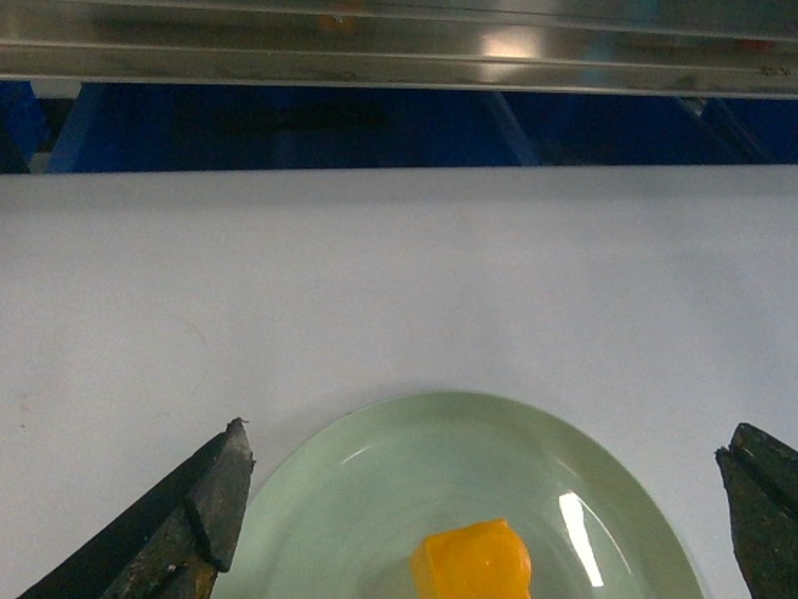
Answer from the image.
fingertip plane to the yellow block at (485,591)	3.3 cm
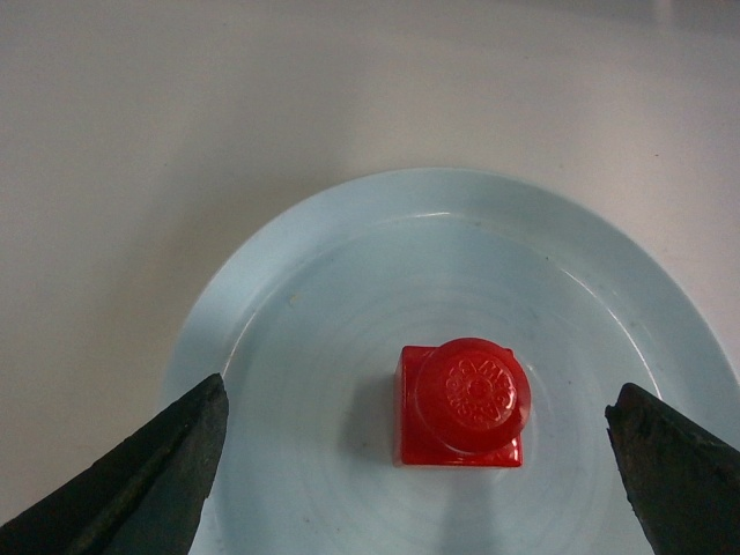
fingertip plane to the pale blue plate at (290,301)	6.6 cm
